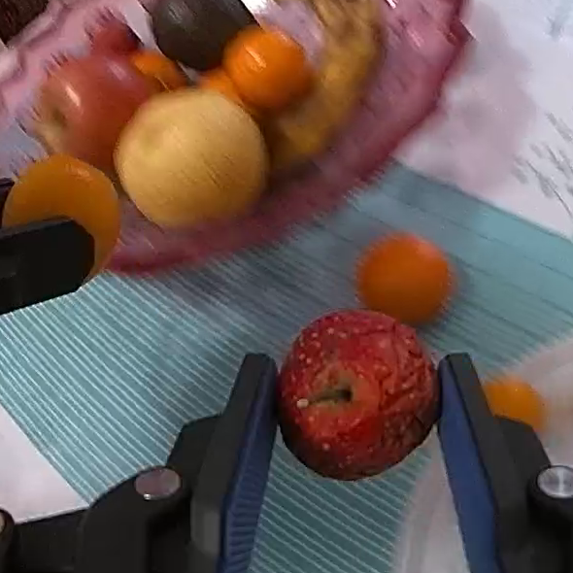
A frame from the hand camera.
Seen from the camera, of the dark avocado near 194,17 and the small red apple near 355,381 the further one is the dark avocado.
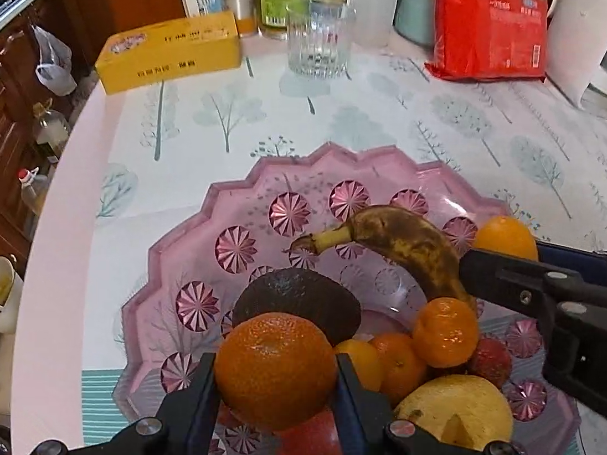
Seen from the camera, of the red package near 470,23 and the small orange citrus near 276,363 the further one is the red package.
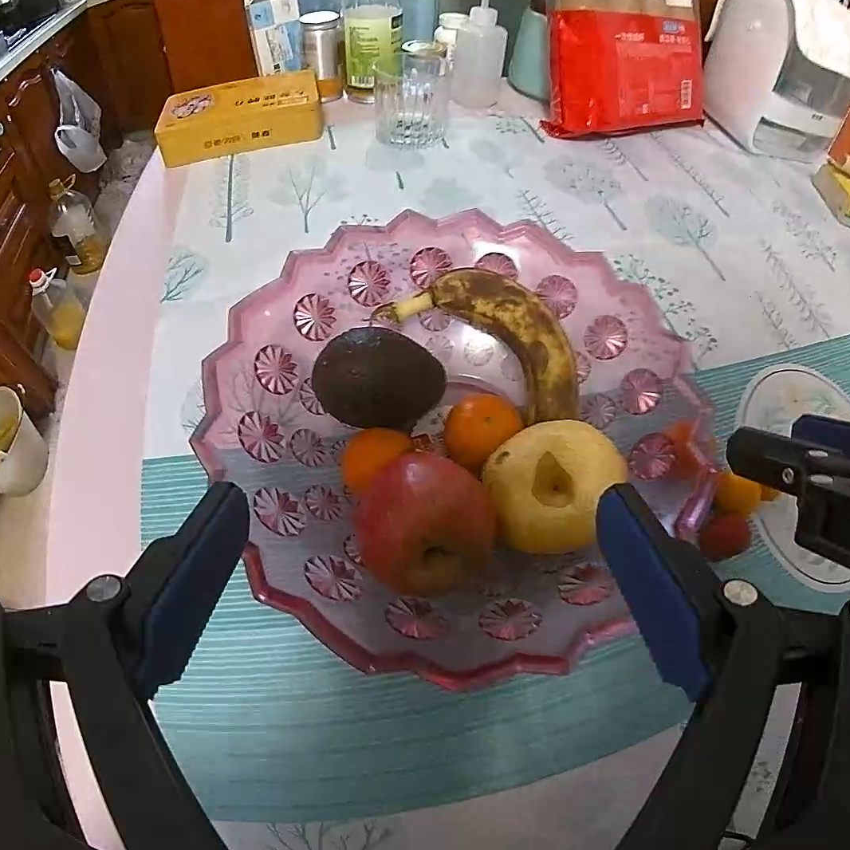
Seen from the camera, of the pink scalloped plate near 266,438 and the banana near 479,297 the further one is the banana.
